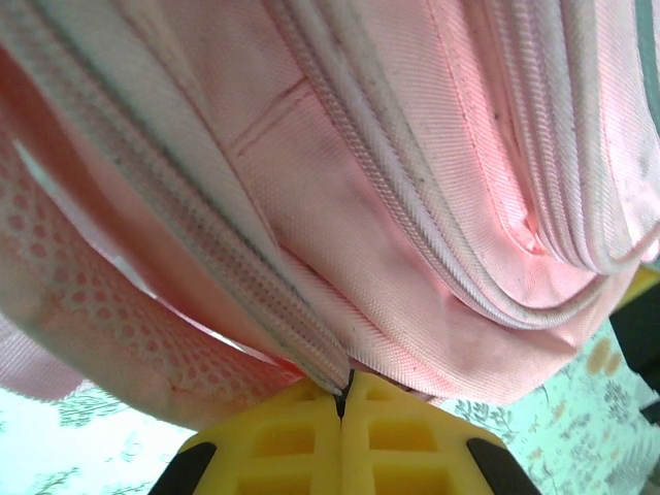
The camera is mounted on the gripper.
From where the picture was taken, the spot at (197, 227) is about 7 cm away.
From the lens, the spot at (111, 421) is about 17 cm away.
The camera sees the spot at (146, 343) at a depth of 7 cm.
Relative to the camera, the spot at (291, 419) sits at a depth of 7 cm.
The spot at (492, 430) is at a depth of 32 cm.
